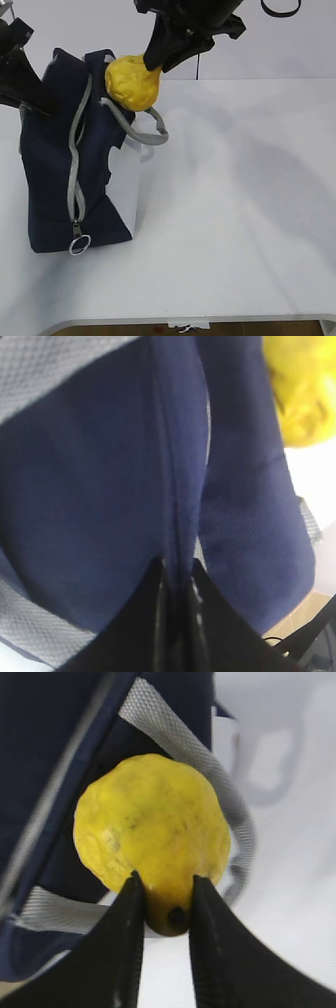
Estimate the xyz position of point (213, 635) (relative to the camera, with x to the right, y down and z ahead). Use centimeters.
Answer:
(1.0, 2.8, 7.4)

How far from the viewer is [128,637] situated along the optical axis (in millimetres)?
73

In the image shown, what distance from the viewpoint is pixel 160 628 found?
0.08 m

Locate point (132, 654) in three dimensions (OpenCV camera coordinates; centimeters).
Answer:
(-0.7, 2.8, 6.7)

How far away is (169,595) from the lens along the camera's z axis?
10.0 cm

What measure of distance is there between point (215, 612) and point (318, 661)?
23.21 inches

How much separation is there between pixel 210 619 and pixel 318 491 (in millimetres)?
489

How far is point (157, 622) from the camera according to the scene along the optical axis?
0.08 meters

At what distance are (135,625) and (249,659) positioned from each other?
0.085ft

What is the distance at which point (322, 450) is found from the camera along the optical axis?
513mm

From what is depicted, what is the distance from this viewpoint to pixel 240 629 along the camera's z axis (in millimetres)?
76

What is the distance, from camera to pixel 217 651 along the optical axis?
0.221ft

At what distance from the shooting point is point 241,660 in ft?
0.21

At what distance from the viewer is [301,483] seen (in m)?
0.49

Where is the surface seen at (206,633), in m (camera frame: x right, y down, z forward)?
(0.008, 0.028, 0.075)
